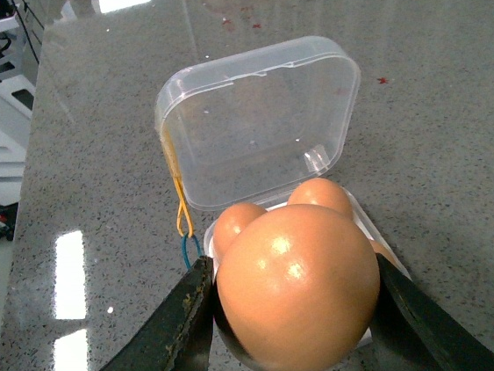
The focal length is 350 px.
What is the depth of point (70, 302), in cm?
24.2
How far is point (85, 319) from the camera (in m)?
0.23
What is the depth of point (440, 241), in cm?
24.3
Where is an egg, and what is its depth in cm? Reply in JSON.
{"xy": [299, 280], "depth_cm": 7.5}
